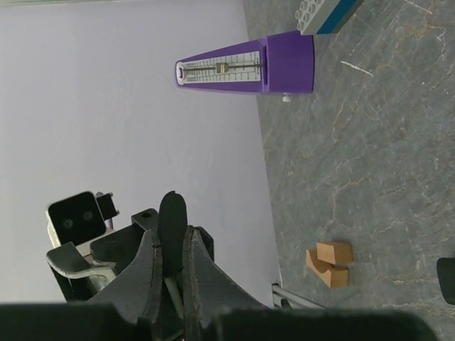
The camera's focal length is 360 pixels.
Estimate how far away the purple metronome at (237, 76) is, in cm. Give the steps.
Actual size: about 19.6 cm
Edges: (182, 87), (314, 61)
Apparent size = sqrt((314 - 182)^2 + (87 - 61)^2) = 135 px
Distance from the camera = focal length * actual size / apparent size = 360 * 19.6 / 135 = 52.3 cm
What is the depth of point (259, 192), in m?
0.819
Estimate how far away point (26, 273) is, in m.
0.778
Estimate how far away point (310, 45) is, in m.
0.513
